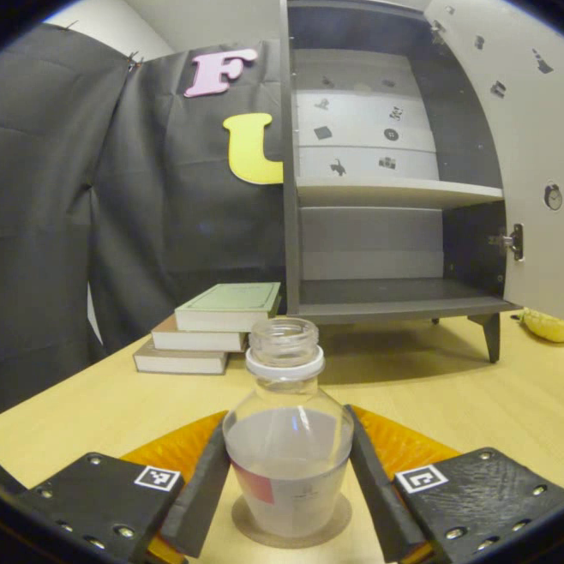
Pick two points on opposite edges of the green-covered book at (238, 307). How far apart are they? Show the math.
Real size ≈ 19.0 cm
Edges: (175, 309), (277, 306)
Size in pixels = sqrt((277 - 175)^2 + (309 - 306)^2) = 102 px
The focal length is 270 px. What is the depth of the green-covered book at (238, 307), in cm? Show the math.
Distance = focal length * real size / size in pixels = 270 * 19.0 / 102 = 50.3 cm
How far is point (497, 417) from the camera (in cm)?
24.4
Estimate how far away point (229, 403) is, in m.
0.362
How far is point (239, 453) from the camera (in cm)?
9.9
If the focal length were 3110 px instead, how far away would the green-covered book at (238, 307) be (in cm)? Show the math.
Distance = focal length * real size / size in pixels = 3110 * 19.0 / 102 = 579.3 cm
